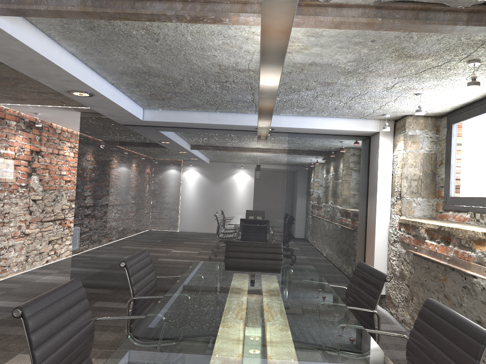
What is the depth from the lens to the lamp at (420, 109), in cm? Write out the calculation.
Edge pixels: (420, 92), (420, 115)
Physical size across the view ~ 19.2 cm
Size in pixels = 115 - 92 = 23 px
Focal length ~ 420 px
Depth = focal length * physical size / size in pixels = 420 * 19.2 / 23 = 350.6 cm
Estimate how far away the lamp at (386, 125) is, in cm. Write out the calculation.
Edge pixels: (386, 114), (386, 131)
Physical size across the view ~ 18.6 cm
Size in pixels = 131 - 114 = 17 px
Depth = focal length * physical size / size in pixels = 420 * 18.6 / 17 = 459.5 cm
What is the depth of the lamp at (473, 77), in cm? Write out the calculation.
Edge pixels: (474, 59), (473, 90)
Physical size across the view ~ 20.0 cm
Size in pixels = sqrt((474 - 473)**2 + (90 - 59)**2) = 31 px
Depth = focal length * physical size / size in pixels = 420 * 20.0 / 31 = 271.0 cm
